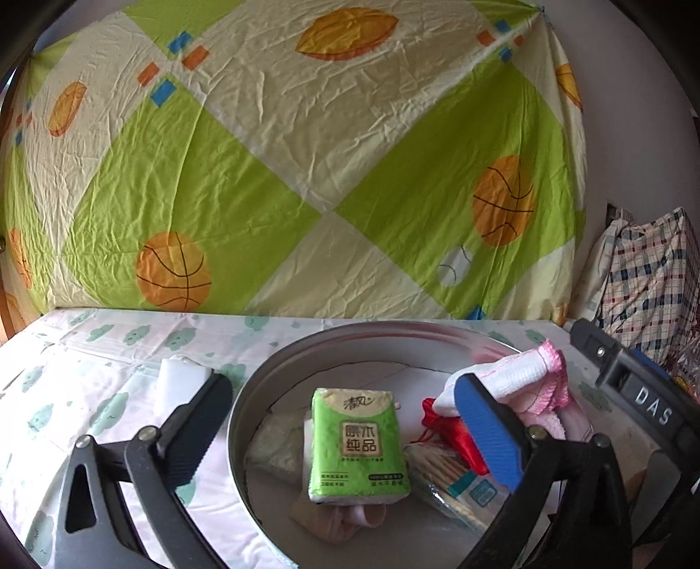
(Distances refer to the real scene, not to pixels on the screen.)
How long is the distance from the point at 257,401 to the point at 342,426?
9.1cm

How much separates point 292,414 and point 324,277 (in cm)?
24.9

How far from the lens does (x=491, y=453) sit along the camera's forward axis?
2.74 inches

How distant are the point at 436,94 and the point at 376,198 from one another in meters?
0.193

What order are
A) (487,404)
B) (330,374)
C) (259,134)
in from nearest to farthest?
(487,404) → (330,374) → (259,134)

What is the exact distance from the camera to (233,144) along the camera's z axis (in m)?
0.296

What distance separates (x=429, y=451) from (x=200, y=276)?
38.5 cm

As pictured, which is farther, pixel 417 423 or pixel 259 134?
pixel 259 134

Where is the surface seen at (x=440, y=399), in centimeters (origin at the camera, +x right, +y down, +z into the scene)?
(7.3, 7.5, 18.1)

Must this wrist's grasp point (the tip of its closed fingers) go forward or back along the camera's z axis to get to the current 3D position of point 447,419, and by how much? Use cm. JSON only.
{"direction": "forward", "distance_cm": 4.4}

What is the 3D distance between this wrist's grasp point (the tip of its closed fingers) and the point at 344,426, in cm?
3.5

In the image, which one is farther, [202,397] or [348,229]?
[348,229]

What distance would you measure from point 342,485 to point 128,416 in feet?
0.783

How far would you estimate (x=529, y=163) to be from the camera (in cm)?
33.9

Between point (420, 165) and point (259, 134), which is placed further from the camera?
point (420, 165)

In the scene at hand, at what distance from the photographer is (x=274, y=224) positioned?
355mm

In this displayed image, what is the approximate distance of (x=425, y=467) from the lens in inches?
5.15

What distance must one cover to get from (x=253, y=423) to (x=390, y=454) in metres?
0.112

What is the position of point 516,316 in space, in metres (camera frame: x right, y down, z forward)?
(0.348, 0.034, 0.453)

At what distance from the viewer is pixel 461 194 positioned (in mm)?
370

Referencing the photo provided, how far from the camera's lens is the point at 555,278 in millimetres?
387

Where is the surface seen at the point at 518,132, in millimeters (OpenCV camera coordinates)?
(302, -287, 318)

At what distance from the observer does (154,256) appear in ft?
1.133

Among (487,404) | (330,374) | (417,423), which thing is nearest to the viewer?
(487,404)

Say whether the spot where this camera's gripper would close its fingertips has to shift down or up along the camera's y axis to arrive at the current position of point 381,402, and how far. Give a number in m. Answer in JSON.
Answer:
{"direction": "down", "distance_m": 0.027}

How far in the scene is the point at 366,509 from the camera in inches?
4.55

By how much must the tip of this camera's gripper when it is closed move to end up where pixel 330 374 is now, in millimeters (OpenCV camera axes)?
(-12, 44, 142)
